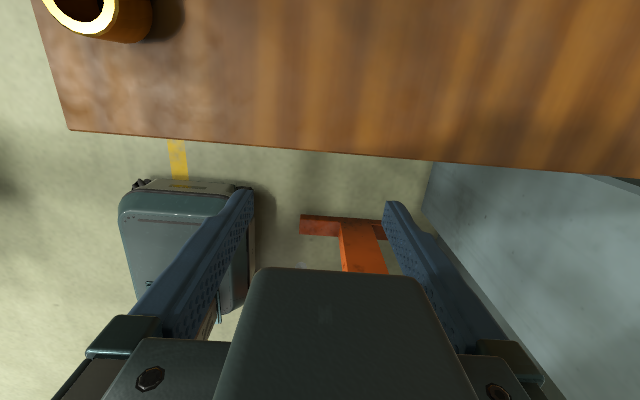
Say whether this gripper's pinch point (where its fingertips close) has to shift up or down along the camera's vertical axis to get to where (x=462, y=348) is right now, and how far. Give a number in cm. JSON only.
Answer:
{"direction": "down", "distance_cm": 3.8}

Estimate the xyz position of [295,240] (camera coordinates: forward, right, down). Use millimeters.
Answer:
(1294, -118, 195)

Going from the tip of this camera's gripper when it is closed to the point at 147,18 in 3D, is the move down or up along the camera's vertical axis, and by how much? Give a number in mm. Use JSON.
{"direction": "up", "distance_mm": 136}

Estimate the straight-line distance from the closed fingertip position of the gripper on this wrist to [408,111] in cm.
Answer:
12.6

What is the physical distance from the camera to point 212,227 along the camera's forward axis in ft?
0.39

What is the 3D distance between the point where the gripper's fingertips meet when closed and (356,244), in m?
0.90

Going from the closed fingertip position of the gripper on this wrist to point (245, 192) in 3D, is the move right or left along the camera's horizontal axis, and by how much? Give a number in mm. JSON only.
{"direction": "left", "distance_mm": 43}

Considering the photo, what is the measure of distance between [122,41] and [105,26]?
2.9 centimetres

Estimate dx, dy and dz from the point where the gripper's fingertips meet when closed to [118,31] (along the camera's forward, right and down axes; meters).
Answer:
(0.010, -0.133, -0.116)

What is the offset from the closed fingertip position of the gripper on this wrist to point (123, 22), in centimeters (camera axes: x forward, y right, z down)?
(0.7, -12.8, -12.0)

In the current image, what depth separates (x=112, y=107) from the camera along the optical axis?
22.7cm

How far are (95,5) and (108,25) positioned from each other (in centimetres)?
5.1

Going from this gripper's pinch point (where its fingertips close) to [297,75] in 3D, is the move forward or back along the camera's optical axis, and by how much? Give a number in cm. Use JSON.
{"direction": "forward", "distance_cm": 4.9}

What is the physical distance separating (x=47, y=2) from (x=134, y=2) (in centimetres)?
4.7

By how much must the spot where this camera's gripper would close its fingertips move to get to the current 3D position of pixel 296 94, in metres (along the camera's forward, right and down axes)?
(0.055, -0.019, -0.092)

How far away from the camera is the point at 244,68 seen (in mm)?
215

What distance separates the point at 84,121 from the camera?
23.2 centimetres

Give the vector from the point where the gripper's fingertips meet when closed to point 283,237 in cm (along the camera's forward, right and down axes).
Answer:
(111.8, -17.4, 17.5)

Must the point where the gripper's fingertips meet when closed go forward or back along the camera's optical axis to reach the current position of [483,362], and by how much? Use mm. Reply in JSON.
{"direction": "back", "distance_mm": 109}

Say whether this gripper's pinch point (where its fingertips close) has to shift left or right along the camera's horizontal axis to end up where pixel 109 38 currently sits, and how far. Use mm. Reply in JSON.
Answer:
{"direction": "left", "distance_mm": 142}
